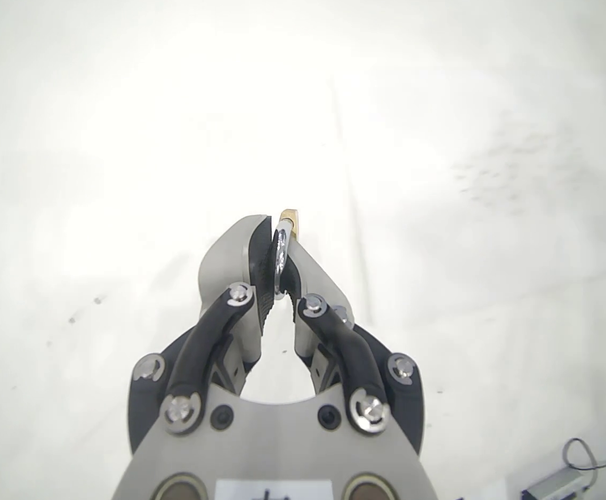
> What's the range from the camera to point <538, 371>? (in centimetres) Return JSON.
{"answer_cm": 23.8}
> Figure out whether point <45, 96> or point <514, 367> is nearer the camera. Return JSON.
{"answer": "point <45, 96>"}
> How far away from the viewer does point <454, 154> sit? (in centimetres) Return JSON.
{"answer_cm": 21.4}
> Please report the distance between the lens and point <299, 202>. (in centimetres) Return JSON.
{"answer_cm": 19.7}
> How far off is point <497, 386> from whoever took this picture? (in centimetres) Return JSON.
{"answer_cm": 23.1}
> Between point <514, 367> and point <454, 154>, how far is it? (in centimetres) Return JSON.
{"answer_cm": 19.4}
